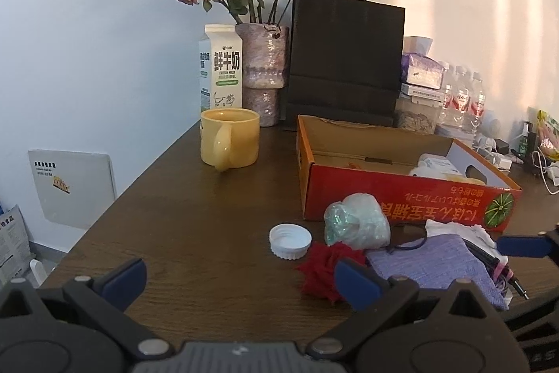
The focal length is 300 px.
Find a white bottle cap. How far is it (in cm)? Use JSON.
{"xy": [289, 236], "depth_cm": 28.9}
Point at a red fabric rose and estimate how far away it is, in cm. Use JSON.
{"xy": [325, 273], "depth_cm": 22.5}
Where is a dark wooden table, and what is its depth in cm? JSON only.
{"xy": [180, 224], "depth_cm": 33.0}
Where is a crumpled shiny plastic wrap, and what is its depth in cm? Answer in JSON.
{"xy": [356, 226], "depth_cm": 25.8}
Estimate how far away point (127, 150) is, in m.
0.91
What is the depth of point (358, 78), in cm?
59.6
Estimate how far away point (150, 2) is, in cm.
68.7
